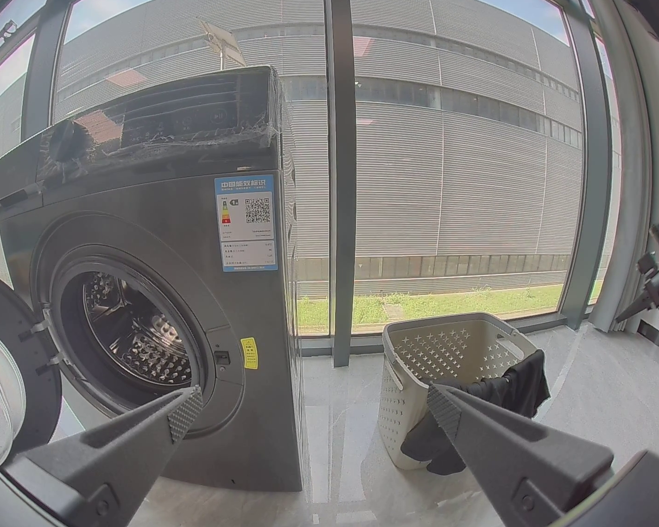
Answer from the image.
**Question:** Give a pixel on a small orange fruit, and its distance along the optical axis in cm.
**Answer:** I can't spot any small orange fruit.

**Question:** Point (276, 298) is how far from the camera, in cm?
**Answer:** 29.7 cm

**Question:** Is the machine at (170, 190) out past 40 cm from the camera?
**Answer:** no

